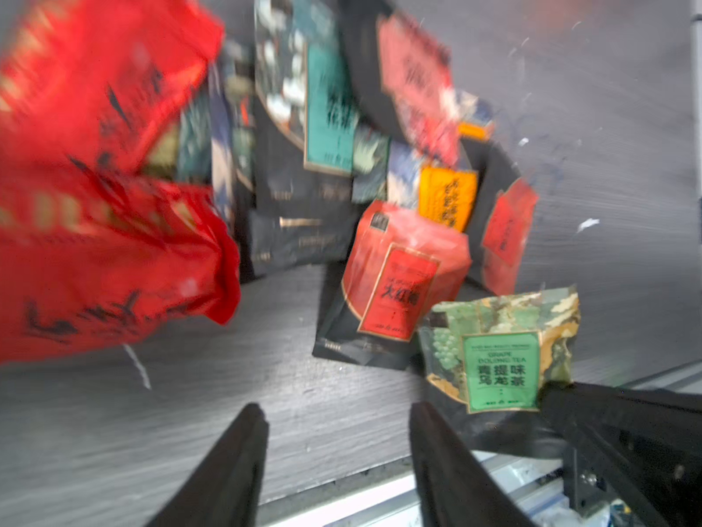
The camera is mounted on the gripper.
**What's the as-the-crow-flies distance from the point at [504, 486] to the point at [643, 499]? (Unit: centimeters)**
About 12.0 cm.

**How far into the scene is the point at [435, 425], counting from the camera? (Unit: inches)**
The depth is 3.3 in.

